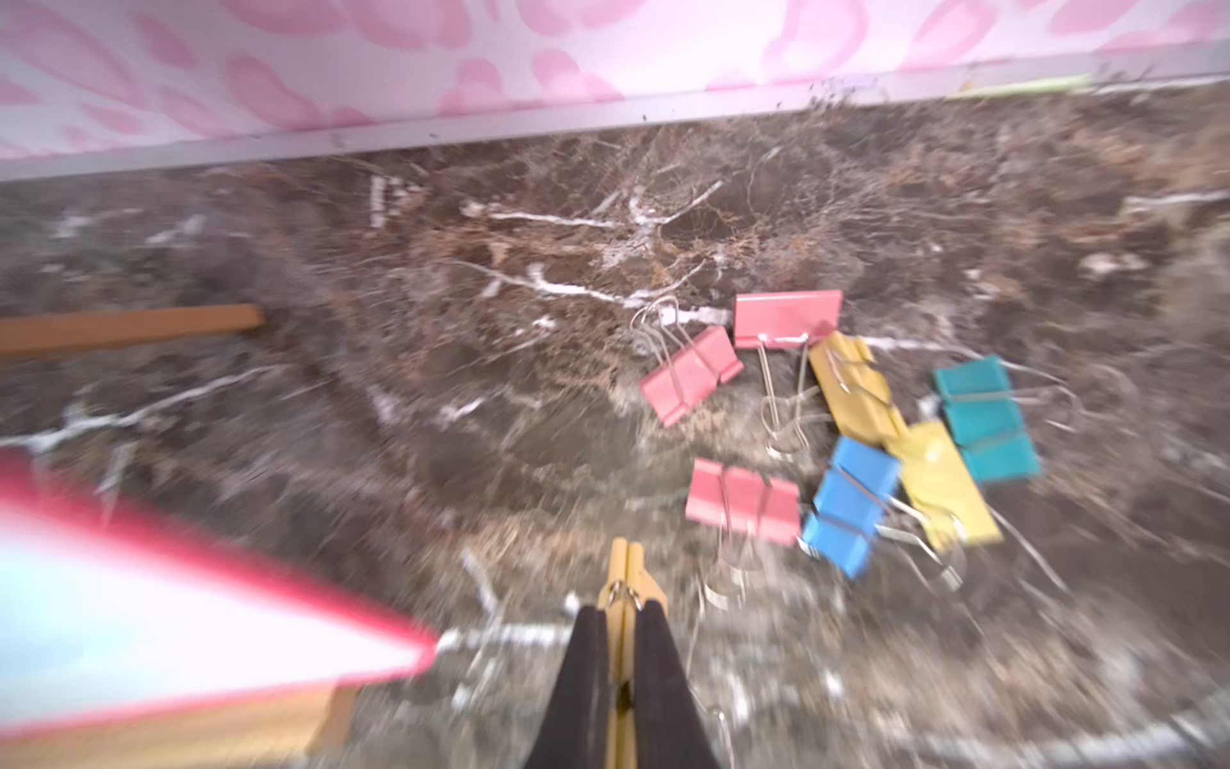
For my lab report, what is the width of the yellow clip @ (x=869, y=420) (centimeters)? No need to be exact.
3cm

Tell me the distance from the camera to the upended pink clip @ (x=732, y=500).
A) 14cm B) 29cm C) 20cm D) 41cm
C)

What is the longest dimension of the upended pink clip @ (x=732, y=500)?
A) 8cm B) 3cm C) 11cm D) 5cm
D)

How far off is the blue clip @ (x=839, y=530) from whoever took this picture?
A) 19cm B) 9cm
A)

From this photo, how wide is the upended pink clip @ (x=732, y=500) (centimeters)? No need to be exact.
3cm

How long is the blue clip @ (x=839, y=530)?
A) 2cm B) 5cm C) 10cm D) 22cm
B)

